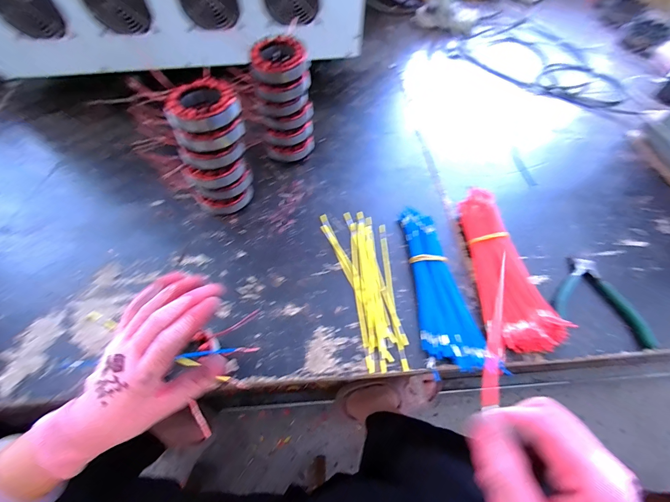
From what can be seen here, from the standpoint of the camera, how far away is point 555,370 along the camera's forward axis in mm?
767

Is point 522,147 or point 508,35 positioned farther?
point 508,35

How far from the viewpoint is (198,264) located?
18.18 inches

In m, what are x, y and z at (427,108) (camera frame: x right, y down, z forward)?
(0.208, -0.322, 0.669)

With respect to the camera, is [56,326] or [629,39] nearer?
[56,326]

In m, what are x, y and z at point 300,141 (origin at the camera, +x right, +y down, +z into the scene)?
(-0.066, -0.209, 0.563)

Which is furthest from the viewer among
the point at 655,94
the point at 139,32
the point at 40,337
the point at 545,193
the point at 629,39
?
the point at 629,39

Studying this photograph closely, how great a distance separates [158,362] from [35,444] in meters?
0.126

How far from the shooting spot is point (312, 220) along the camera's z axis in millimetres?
508

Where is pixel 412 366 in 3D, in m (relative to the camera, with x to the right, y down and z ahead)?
(0.098, 0.147, 0.376)

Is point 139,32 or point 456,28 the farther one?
point 456,28

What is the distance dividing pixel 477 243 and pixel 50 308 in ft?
2.067

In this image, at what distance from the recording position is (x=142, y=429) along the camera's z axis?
259mm

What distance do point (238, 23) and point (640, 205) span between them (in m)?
0.839

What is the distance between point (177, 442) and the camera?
60.1cm

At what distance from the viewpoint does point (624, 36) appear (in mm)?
845

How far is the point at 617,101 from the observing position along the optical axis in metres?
0.704

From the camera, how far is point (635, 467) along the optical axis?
0.752 m

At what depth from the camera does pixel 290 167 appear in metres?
0.580

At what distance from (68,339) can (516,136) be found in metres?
0.856

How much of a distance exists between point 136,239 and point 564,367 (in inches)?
40.03

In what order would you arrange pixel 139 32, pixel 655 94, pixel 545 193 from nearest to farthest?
1. pixel 545 193
2. pixel 139 32
3. pixel 655 94

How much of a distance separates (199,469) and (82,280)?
0.593 meters
